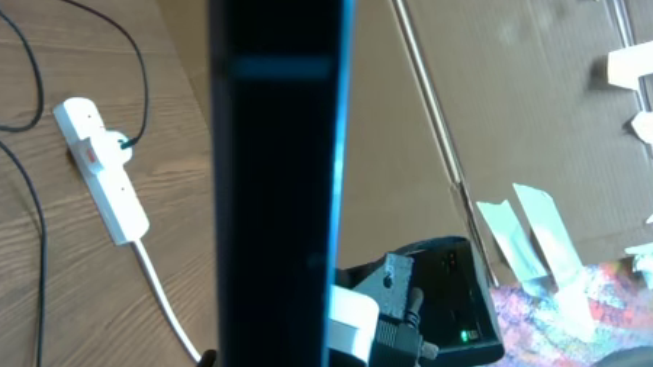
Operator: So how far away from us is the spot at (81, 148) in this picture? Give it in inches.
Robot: Maybe 23.1 in.
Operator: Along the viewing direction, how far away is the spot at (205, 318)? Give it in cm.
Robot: That's 75.4 cm.
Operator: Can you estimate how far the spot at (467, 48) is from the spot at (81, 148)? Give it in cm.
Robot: Looks like 65.0 cm.
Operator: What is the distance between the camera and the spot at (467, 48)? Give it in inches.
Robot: About 33.9 in.
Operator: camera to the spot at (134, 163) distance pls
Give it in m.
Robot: About 0.712 m from the camera.
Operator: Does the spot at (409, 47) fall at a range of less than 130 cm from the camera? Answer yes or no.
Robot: yes
